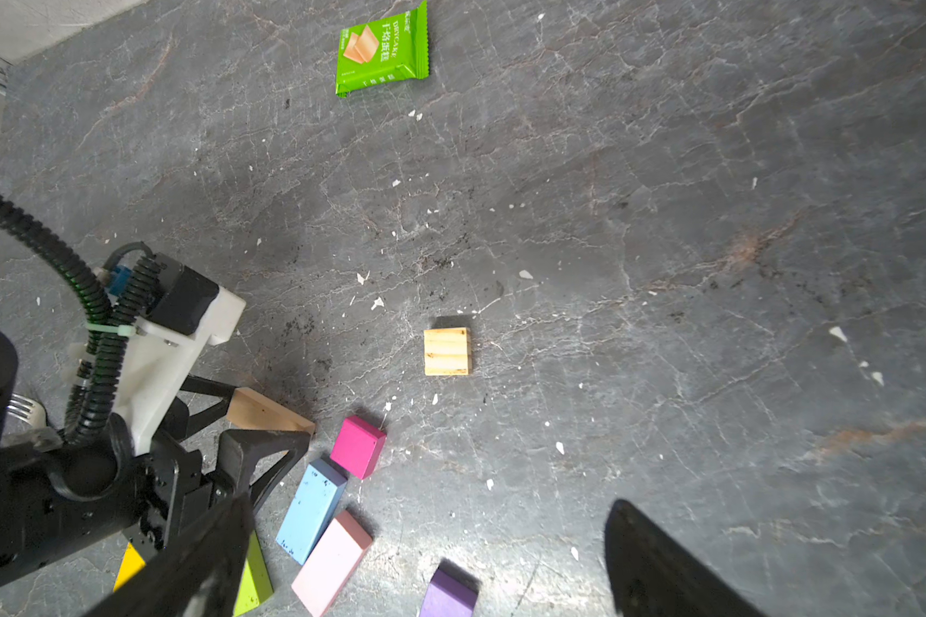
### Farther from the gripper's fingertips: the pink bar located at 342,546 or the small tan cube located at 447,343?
The pink bar.

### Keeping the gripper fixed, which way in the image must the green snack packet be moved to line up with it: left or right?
Right.

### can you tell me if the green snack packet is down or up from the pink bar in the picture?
Up.

